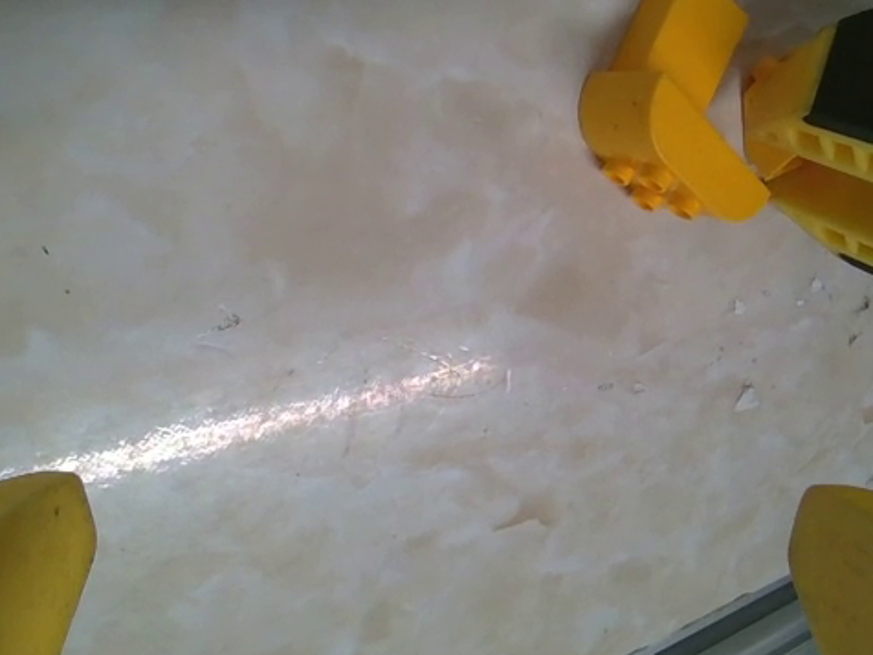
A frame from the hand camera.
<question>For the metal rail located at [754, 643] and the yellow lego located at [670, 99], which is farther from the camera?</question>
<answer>The farther one is the metal rail.</answer>
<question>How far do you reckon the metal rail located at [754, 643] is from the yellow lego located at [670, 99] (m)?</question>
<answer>Approximately 0.282 m.</answer>
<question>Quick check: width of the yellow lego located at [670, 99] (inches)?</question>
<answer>Probably around 1.3 in.</answer>
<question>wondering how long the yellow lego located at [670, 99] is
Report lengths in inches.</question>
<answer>I'd say 2.3 in.</answer>
